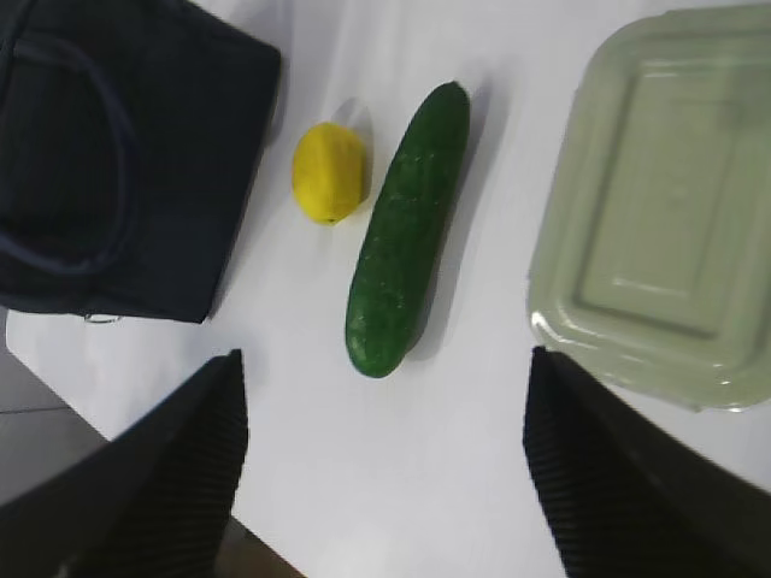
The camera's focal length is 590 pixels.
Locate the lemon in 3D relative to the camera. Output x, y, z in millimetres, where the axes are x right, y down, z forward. (-38, -64, 380)
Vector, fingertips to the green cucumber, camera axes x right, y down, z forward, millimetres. (5, -24, 215)
